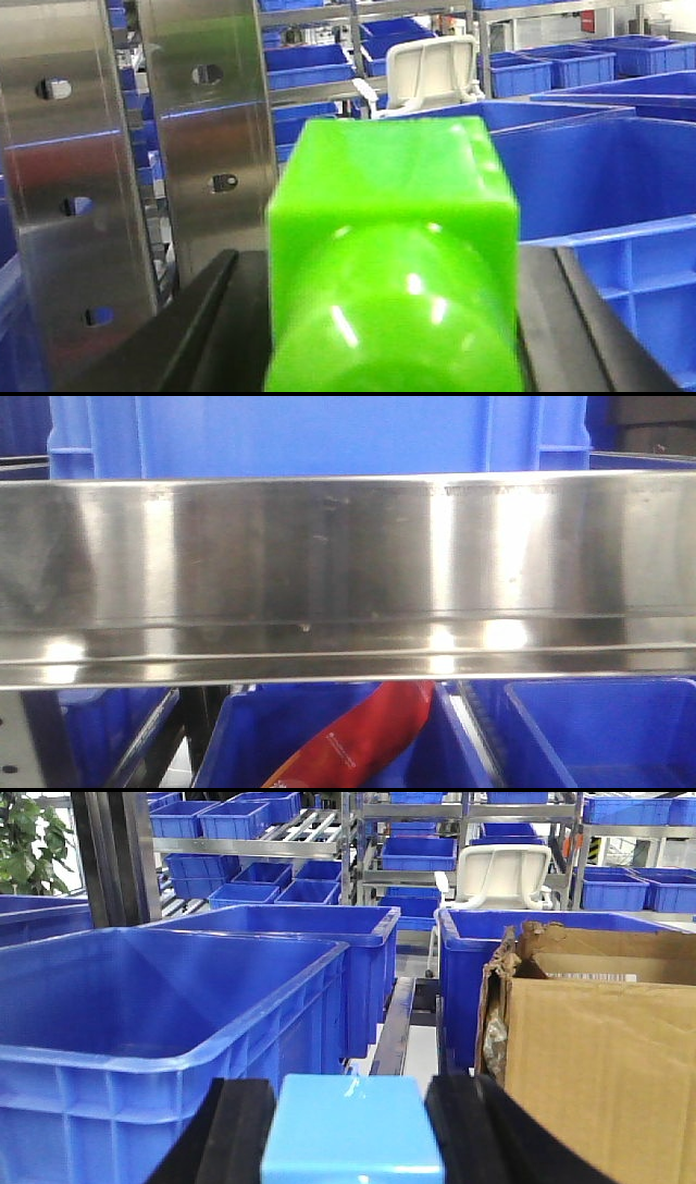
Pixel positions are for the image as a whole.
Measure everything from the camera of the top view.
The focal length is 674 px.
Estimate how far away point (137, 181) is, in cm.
30.4
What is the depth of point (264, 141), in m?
0.302
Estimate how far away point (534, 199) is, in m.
0.726
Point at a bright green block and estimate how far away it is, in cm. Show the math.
Location: (391, 252)
Edges: (270, 287), (517, 287)
Span in pixels = 517 - 270 = 247 px
Physical span ~ 3.1 cm
Depth = focal length * physical span / span in pixels = 674 * 3.1 / 247 = 8.5 cm
